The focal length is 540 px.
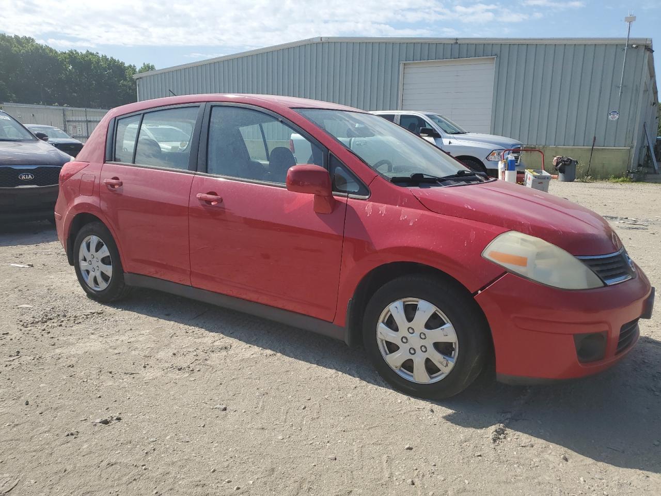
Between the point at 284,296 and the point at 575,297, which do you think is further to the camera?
the point at 284,296

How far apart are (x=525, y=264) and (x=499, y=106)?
57.9 feet

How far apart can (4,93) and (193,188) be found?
88.4m

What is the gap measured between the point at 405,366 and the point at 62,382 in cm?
198

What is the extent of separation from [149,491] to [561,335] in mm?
1952

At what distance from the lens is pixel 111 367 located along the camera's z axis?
333 centimetres

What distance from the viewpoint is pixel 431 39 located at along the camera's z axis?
19422 millimetres

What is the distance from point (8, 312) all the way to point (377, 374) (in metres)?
3.01

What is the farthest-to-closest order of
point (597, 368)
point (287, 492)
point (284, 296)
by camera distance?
point (284, 296) → point (597, 368) → point (287, 492)

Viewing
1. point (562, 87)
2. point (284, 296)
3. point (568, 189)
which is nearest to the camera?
point (284, 296)

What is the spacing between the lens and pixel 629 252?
642cm

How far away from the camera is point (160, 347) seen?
3.65 meters

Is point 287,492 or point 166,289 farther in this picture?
point 166,289

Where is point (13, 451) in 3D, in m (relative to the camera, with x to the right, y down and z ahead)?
(-1.43, 0.92, 2.44)

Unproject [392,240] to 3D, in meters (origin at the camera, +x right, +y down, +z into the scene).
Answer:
(0.33, -0.04, 2.91)

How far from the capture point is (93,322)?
13.5ft

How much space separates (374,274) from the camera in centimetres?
304

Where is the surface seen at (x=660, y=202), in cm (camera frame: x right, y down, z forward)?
(732, -100, 1200)

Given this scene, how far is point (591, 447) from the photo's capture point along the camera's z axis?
2.56 metres

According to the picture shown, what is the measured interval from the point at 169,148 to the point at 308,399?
2.20m

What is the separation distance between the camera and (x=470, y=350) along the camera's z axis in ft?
8.91

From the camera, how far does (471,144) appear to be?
1123 cm
